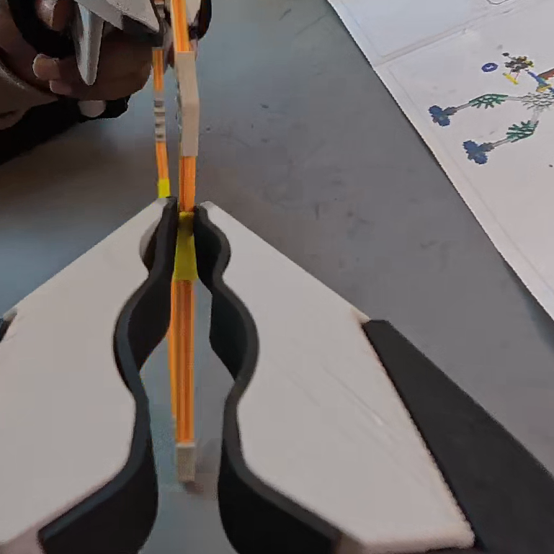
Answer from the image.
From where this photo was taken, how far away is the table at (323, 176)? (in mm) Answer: 288 mm
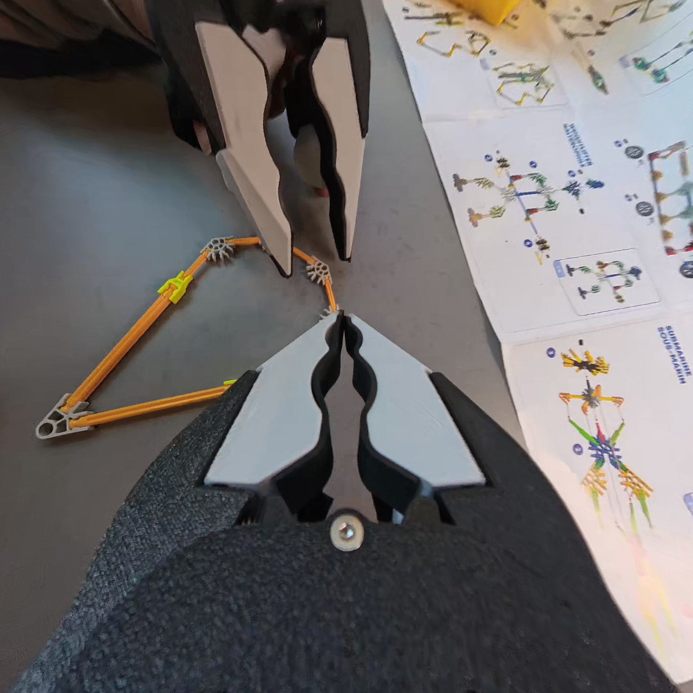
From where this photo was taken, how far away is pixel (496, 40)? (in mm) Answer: 266 mm
